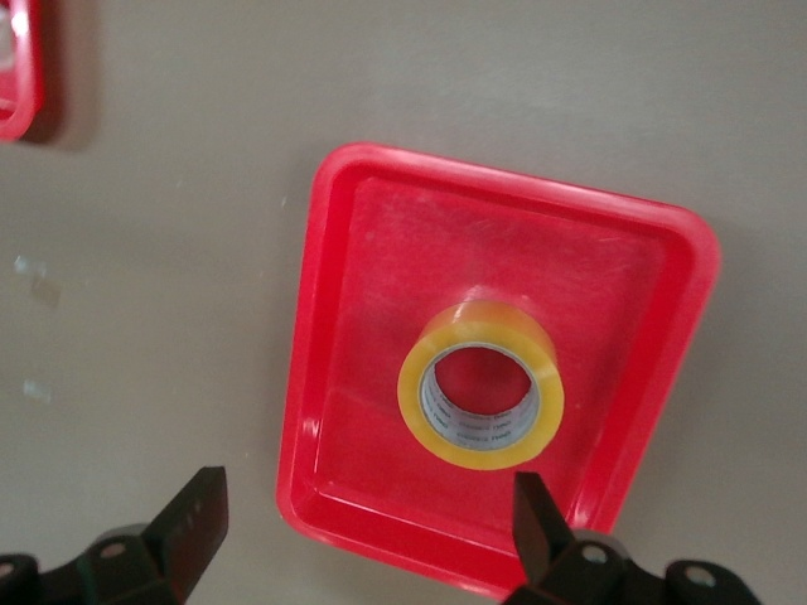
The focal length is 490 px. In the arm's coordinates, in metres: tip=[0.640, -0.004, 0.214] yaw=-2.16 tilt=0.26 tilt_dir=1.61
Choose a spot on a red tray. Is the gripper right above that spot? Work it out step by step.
Red tray: at (416, 233)
Where the gripper would land: (441, 328)
Offset right in the picture ≈ -0.025 m
Offset up in the picture ≈ 0.057 m
Picture right, in the arm's axes = (cos(yaw), sin(yaw)) = (cos(-2.16), sin(-2.16)) = (-0.556, -0.831)
Picture up, in the arm's axes = (-sin(yaw), cos(yaw)) = (0.831, -0.556)
Move = offset right * picture right + offset up * picture up = -0.025 * (-0.556, -0.831) + 0.057 * (0.831, -0.556) = (0.061, -0.011) m
New position = tip + move = (0.640, -0.004) + (0.061, -0.011) = (0.701, -0.015) m
Length of the move = sqrt(0.061^2 + (-0.011)^2) = 0.062 m
Lined up (within 0.02 m)? 0.062 >= 0.02, so no
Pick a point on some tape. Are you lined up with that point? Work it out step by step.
Tape: at (483, 441)
Where the gripper would land: (441, 328)
Offset right in the picture ≈ 0.030 m
Offset up in the picture ≈ -0.087 m
Picture right, in the arm's axes = (cos(yaw), sin(yaw)) = (cos(-2.16), sin(-2.16)) = (-0.556, -0.831)
Picture up, in the arm's axes = (-sin(yaw), cos(yaw)) = (0.831, -0.556)
Move = offset right * picture right + offset up * picture up = 0.030 * (-0.556, -0.831) + (-0.087) * (0.831, -0.556) = (-0.089, 0.023) m
New position = tip + move = (0.640, -0.004) + (-0.089, 0.023) = (0.551, 0.019) m
Length of the move = sqrt((-0.089)^2 + 0.023^2) = 0.092 m
Lined up (within 0.02 m)? 0.092 >= 0.02, so no
